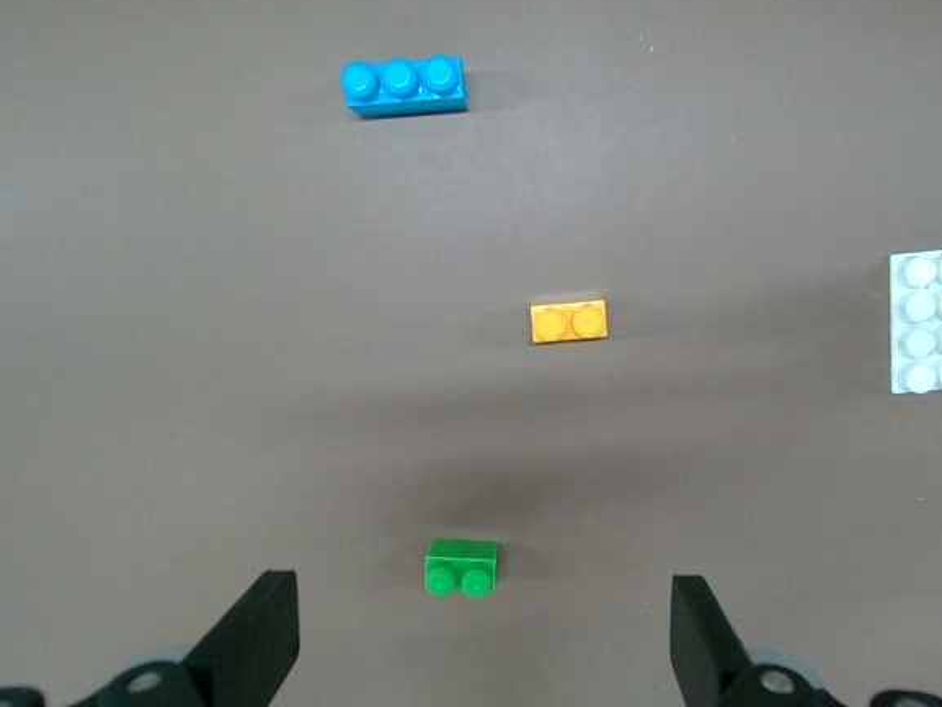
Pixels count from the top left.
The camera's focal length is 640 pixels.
- Scanning the photo from top to bottom, do you reach the green brick @ (462, 565) before the yellow block @ (557, 320)?
A) yes B) no
- B)
- Which horizontal direction in the image must a gripper holding the yellow block @ (557, 320) go to deliver it to the blue brick @ (404, 87), left or right?
A) right B) left
- B)
- After turning the printed photo 180 degrees, which side of the blue brick @ (404, 87) is the yellow block @ (557, 320) on, right or left?
A) right B) left
- B)
- If you pan a magnifier upward starting at the photo's bottom edge, which of the green brick @ (462, 565) or the yellow block @ (557, 320) does it pass over first?
A) the yellow block B) the green brick
- B)
